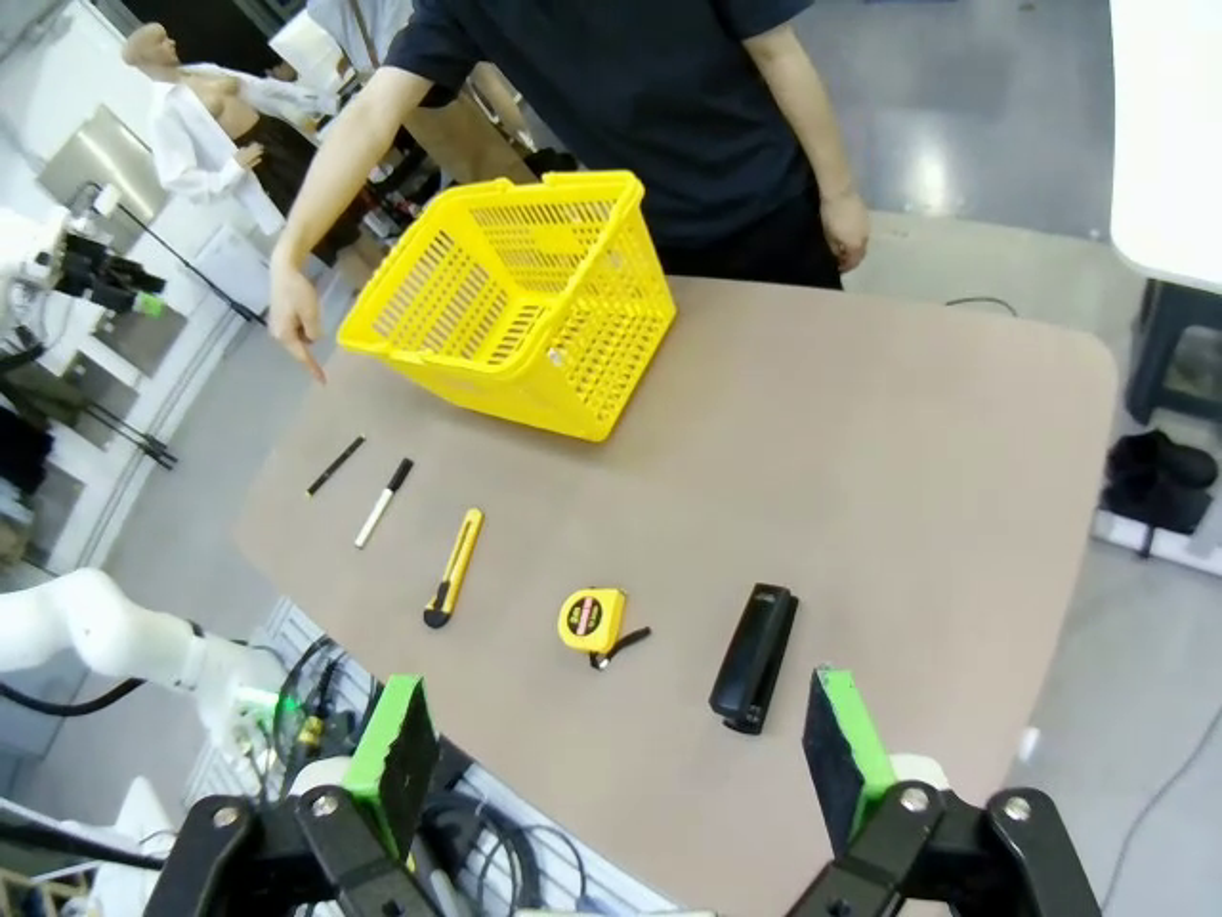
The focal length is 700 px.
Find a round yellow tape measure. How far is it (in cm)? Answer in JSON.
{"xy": [592, 616], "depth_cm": 63.6}
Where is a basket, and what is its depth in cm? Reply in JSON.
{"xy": [527, 258], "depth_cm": 87.8}
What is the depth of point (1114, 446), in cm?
120.0
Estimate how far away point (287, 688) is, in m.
1.005
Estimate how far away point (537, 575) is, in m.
0.715
